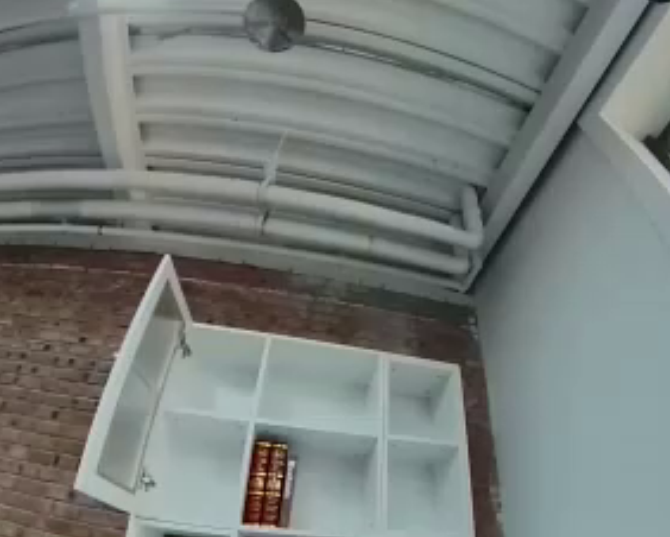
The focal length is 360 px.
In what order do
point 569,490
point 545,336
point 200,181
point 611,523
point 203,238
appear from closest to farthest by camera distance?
point 611,523 < point 569,490 < point 545,336 < point 200,181 < point 203,238

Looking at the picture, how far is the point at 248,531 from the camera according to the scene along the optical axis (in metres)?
0.766

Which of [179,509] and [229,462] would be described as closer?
[179,509]

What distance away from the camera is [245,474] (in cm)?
87.5

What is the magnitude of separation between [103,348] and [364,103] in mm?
1578

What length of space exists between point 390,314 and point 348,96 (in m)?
1.039

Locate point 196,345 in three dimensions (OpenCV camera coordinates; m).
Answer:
(-0.499, 0.252, 1.254)

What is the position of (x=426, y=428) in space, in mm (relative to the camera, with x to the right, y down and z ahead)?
(356, 619, 1279)

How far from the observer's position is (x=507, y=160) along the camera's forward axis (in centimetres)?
169.0

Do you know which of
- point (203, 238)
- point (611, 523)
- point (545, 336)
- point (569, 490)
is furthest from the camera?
point (203, 238)

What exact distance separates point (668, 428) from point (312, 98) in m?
1.869

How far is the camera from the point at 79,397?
1.288 m

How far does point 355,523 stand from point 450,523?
32.9 centimetres

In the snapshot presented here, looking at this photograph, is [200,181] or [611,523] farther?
[200,181]

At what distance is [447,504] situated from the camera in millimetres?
967

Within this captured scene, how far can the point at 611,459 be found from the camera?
75.0cm

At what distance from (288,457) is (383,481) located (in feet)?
1.000

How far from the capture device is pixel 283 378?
136.9cm

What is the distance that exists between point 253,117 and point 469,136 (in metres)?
1.015

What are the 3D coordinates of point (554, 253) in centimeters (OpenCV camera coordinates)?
(88.8, -11.2, 136.1)

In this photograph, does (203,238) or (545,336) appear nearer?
(545,336)

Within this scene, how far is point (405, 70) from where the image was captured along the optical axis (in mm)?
1594

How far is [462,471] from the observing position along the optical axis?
952mm
